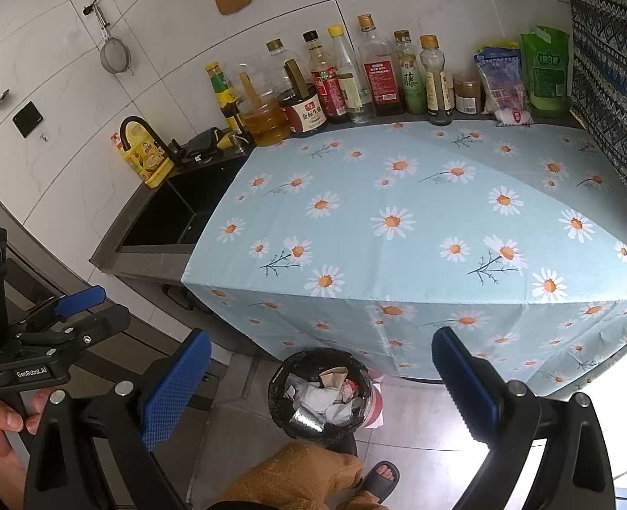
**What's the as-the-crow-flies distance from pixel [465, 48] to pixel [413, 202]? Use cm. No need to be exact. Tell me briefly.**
Pixel [413, 202] lies at a distance from pixel [465, 48] of about 42 cm.

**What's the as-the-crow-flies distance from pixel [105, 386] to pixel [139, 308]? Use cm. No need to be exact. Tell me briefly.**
Pixel [139, 308] lies at a distance from pixel [105, 386] of about 34 cm.

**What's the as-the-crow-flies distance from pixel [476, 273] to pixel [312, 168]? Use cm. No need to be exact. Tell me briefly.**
Pixel [312, 168] lies at a distance from pixel [476, 273] of about 38 cm.

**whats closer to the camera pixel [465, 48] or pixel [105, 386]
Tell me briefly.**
For pixel [465, 48] versus pixel [105, 386], closer to the camera is pixel [465, 48].

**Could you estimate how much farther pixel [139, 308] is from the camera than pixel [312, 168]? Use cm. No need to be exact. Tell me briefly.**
From the viewpoint, pixel [139, 308] is farther than pixel [312, 168] by approximately 31 cm.

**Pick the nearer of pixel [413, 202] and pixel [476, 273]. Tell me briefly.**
Depth-wise, of pixel [413, 202] and pixel [476, 273], the nearer is pixel [476, 273].

